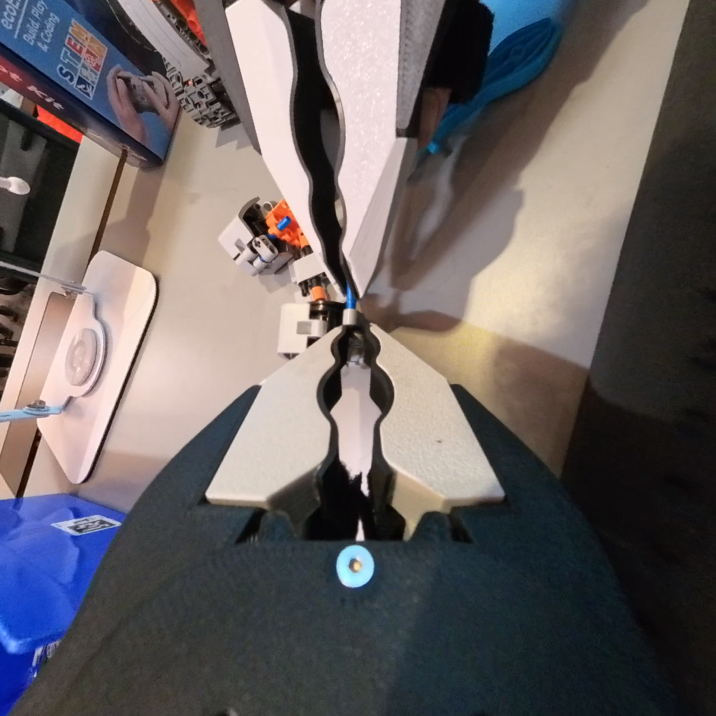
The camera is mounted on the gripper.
Which is at a greater distance from the camera, the spot at pixel (249, 151) or the spot at pixel (457, 203)? The farther one is the spot at pixel (249, 151).
How far away does the spot at pixel (78, 9) sit from the point where this was shot? No need to be exact. The depth is 0.24 meters.
How big is the depth gap between the spot at pixel (18, 310) and the spot at pixel (570, 203)? No need to be exact. About 2.74 meters further away.
How far does the camera sit from the spot at pixel (159, 11)? No need to be exact. I'd say 0.18 meters.
I'd like the distance from the camera to the spot at pixel (438, 137). No need to be exact. It's about 0.16 meters away.
How much distance lies between the spot at pixel (457, 203) and the spot at pixel (249, 151), point to point? No need to be exact. Just about 0.20 meters.
What is the Euclidean distance between the spot at pixel (18, 310) and the spot at pixel (78, 9)? No need to be exact. They're about 4.00 meters apart.
Please compute the straight-line distance between the spot at pixel (159, 11) and the spot at pixel (438, 137). No need to be exact. Around 0.19 meters, point to point.
